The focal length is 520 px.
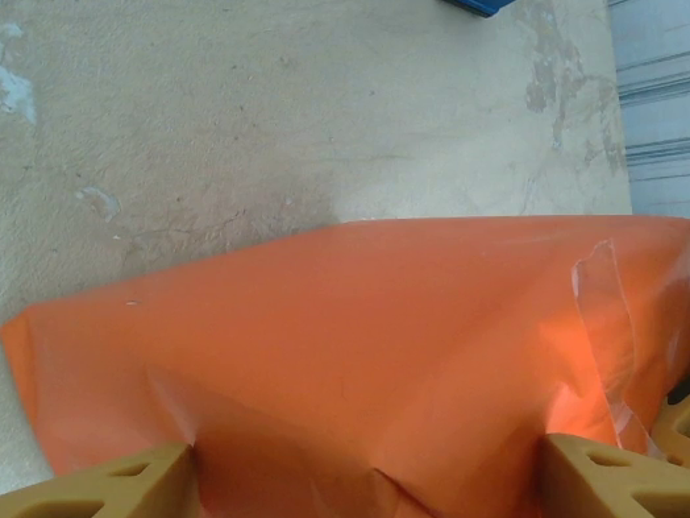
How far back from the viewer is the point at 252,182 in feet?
0.74

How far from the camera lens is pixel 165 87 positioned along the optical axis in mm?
198

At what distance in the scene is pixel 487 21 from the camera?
0.36 metres

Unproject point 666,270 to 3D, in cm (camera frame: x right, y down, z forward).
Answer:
(8.2, 0.3, 12.8)

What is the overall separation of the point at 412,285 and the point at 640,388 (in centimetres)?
6.0

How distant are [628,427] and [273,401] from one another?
0.08 meters

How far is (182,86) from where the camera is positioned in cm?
20.3

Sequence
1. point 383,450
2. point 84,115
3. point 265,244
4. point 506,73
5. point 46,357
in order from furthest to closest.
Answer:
point 506,73 > point 265,244 > point 84,115 > point 46,357 > point 383,450

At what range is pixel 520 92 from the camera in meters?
0.40

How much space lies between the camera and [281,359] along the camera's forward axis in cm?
8.8

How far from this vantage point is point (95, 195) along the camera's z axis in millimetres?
181

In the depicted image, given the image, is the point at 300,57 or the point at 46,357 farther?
the point at 300,57

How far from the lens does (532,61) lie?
411 millimetres

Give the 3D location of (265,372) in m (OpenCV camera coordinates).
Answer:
(-0.013, 0.019, 0.085)

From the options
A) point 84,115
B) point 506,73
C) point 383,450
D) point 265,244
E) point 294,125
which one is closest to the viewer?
point 383,450

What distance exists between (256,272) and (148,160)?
0.08m

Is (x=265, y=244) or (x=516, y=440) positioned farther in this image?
(x=265, y=244)

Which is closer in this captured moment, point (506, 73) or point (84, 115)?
point (84, 115)

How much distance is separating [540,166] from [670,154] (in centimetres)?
29.9

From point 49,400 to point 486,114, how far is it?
317mm

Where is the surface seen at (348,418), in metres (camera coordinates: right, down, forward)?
(0.000, 0.022, 0.069)

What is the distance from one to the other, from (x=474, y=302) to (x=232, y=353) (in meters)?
0.05

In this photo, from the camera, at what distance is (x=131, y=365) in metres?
0.10
